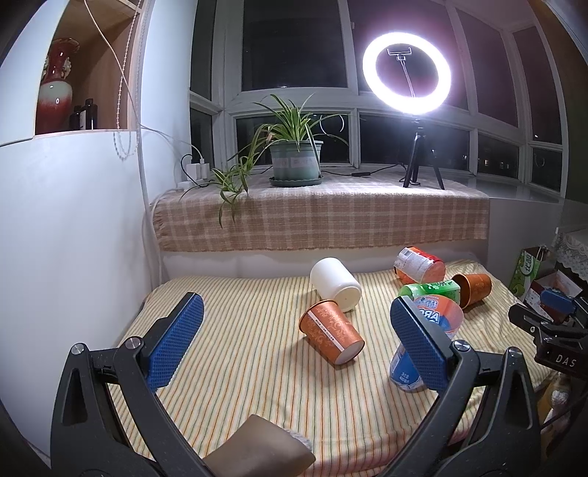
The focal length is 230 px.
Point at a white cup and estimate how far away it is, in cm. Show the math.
Pixel: (334, 284)
Endpoints: (320, 298), (349, 272)
Apparent size = √((349 − 320)² + (298 − 272)²) = 39 px
True size ≈ 6.9 cm
Distance from the camera = focal length × true size / apparent size = 230 × 6.9 / 39 = 40.7 cm
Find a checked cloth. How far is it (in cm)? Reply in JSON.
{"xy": [323, 217], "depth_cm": 49.5}
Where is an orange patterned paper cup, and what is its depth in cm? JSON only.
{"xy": [331, 331], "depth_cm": 28.0}
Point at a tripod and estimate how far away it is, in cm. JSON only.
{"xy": [408, 73], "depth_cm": 45.2}
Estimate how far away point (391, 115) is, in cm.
107.2
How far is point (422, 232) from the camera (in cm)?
50.2
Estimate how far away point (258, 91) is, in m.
1.038
